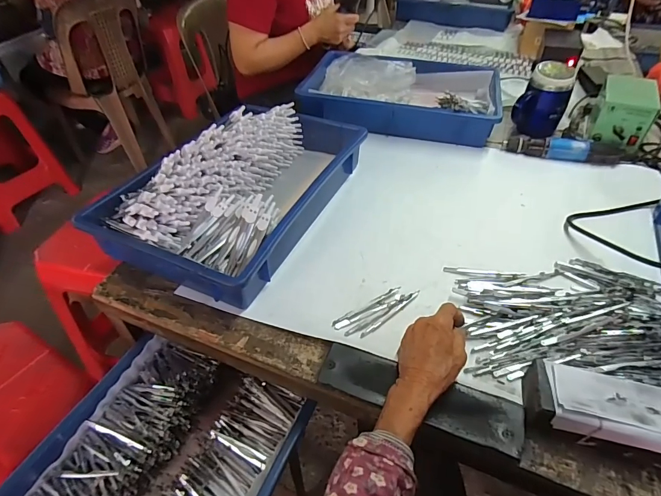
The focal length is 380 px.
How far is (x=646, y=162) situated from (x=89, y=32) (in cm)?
197.6

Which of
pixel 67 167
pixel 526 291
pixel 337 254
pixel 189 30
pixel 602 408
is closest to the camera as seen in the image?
pixel 602 408

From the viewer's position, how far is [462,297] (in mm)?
516

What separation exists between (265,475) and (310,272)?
0.862 feet

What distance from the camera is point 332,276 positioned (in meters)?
0.55

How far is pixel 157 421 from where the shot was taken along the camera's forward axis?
20.67 inches

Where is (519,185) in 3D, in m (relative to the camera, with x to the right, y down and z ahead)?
(0.353, -0.117, 0.719)

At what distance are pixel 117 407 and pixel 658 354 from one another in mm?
704

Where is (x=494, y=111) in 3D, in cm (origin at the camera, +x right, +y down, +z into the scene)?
(34.2, -28.4, 80.0)

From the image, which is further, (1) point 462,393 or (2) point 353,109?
(2) point 353,109

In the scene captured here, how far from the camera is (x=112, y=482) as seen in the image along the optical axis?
48.1 cm

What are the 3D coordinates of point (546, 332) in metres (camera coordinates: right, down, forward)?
(0.262, 0.103, 0.465)

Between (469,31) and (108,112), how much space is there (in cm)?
167.7

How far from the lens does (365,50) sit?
1318 mm

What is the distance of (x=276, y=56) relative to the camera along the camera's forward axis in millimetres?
1143

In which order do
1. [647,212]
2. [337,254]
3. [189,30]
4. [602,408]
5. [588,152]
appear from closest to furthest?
[602,408] < [337,254] < [647,212] < [588,152] < [189,30]

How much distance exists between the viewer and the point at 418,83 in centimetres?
97.5

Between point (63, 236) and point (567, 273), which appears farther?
point (63, 236)

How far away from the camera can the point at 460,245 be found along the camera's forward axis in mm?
603

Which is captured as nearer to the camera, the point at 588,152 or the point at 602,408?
the point at 602,408

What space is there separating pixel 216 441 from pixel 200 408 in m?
0.06

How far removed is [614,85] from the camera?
810 mm

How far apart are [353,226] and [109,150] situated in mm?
2104
